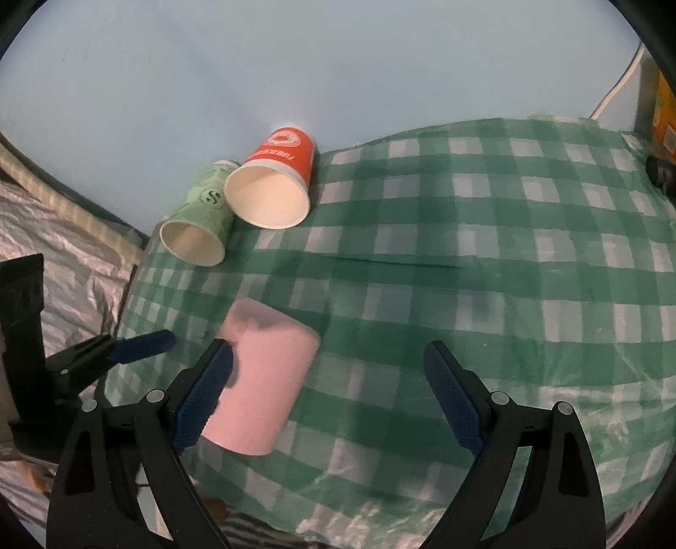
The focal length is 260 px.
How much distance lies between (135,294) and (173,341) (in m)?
0.314

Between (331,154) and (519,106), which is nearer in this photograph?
(519,106)

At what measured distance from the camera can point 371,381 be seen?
16.9cm

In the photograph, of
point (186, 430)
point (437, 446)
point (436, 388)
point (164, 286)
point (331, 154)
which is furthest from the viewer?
point (164, 286)

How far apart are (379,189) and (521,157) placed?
15.3 centimetres

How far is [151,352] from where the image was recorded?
0.555 feet

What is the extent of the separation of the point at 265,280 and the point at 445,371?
0.201m

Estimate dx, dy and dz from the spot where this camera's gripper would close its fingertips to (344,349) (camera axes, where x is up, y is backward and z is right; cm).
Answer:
(-1.9, -5.9, 1.1)

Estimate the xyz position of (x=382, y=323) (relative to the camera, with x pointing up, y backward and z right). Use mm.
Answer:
(-35, -184, 39)

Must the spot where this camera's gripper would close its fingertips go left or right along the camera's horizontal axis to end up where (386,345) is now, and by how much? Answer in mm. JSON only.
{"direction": "right", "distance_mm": 40}

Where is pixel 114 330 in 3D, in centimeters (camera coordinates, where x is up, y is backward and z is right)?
(-14.3, -48.8, -54.3)

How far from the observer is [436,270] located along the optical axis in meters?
0.182

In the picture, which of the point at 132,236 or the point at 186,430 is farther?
the point at 132,236

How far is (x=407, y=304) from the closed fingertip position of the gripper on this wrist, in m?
0.078

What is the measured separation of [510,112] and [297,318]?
1.031ft

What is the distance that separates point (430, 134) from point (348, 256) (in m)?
0.169

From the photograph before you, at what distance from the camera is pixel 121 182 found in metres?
0.377

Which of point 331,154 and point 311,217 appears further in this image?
point 331,154

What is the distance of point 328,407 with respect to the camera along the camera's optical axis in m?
0.173

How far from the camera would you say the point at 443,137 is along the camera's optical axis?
23.2 centimetres

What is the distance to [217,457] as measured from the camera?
189mm

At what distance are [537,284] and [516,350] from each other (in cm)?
5.0

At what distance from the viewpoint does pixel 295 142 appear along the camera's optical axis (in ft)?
0.825

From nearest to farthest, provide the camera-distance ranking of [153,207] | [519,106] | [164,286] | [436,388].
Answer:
[436,388] < [519,106] < [164,286] < [153,207]

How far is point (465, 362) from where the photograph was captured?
14.5cm

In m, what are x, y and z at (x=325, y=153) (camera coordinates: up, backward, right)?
(0.153, -0.306, -0.004)

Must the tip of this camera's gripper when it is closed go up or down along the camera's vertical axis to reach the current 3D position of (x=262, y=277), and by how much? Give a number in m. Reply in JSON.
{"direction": "up", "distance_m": 0.034}
